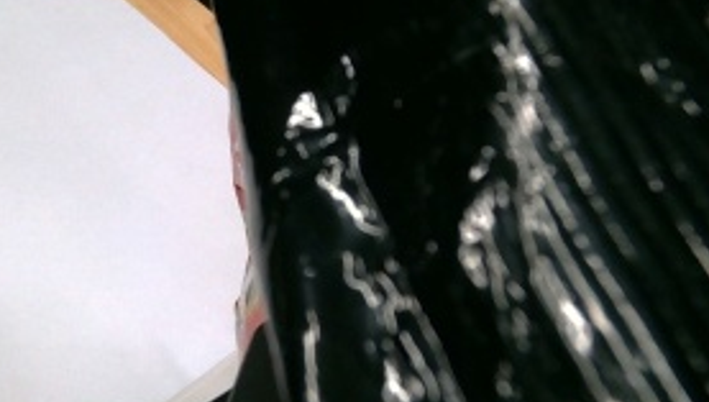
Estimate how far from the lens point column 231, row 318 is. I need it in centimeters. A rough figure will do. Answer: 34 cm
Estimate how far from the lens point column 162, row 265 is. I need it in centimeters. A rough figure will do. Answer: 36 cm
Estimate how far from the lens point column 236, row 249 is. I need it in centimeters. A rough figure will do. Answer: 38 cm
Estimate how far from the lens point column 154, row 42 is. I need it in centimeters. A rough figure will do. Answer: 51 cm
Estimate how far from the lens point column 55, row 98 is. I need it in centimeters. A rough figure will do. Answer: 44 cm
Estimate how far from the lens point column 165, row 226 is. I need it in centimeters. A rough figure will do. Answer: 38 cm
